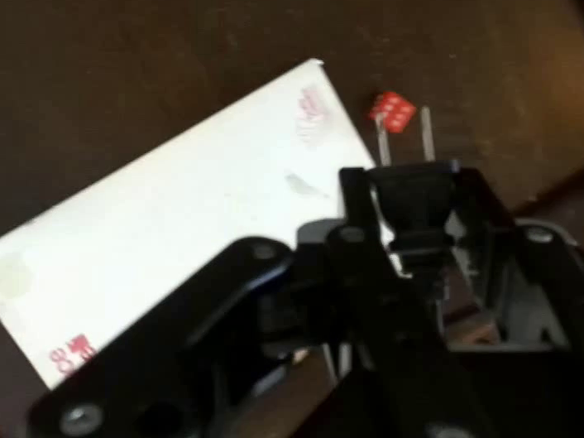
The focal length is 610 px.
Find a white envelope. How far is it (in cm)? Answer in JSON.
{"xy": [191, 198], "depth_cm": 28.8}
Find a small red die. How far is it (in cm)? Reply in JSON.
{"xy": [394, 111], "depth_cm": 28.7}
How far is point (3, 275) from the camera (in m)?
0.28
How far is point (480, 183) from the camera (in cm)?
15.5
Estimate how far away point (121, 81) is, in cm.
28.4
